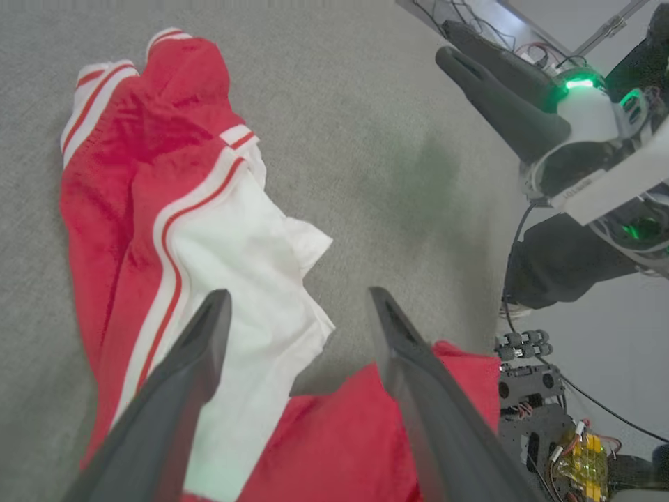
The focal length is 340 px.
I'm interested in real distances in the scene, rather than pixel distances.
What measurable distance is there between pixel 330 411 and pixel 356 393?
1.7 centimetres

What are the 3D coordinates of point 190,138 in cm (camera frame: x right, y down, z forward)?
(-7.4, -5.8, 17.2)

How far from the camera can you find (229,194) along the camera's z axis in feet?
0.539

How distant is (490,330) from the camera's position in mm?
303

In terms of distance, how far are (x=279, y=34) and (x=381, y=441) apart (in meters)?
0.346

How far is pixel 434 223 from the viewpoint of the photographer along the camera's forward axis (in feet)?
1.036

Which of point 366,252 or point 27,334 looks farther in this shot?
point 366,252

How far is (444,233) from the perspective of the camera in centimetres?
31.8

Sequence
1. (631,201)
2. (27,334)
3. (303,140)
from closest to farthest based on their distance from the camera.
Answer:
(27,334), (631,201), (303,140)

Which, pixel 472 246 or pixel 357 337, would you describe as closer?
pixel 357 337

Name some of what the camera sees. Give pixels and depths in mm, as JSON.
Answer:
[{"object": "garment", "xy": [158, 160], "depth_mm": 174}]

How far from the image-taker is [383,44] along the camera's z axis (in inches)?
15.32

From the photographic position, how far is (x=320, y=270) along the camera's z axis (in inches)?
9.41

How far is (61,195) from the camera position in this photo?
0.171 m

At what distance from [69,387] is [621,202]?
0.994 ft

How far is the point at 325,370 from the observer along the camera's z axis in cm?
21.5

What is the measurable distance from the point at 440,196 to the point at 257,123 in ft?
0.585

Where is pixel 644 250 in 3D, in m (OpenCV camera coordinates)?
(0.194, 0.000, 0.224)
